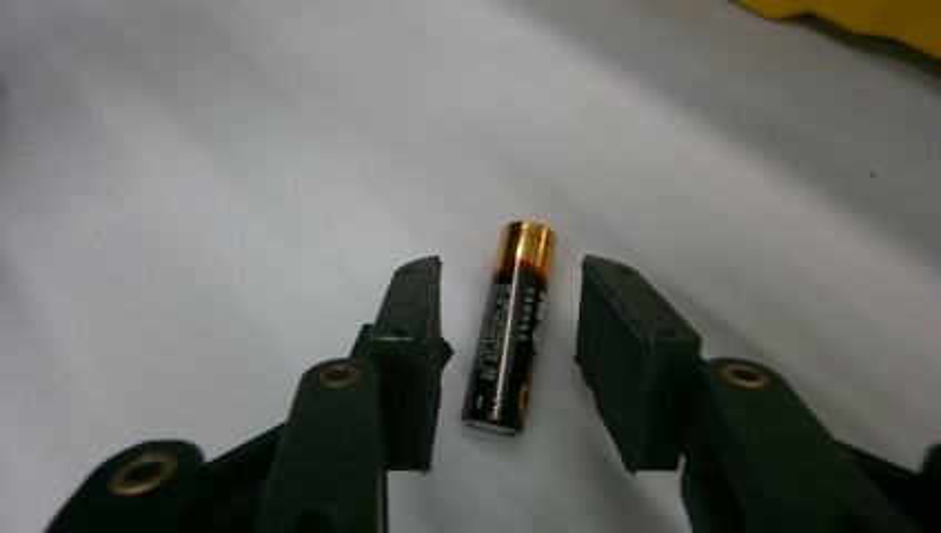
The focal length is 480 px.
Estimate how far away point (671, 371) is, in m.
0.065
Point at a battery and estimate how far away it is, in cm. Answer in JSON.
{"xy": [504, 358], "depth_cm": 10.0}
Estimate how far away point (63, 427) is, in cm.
11.8
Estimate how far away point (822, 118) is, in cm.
14.1
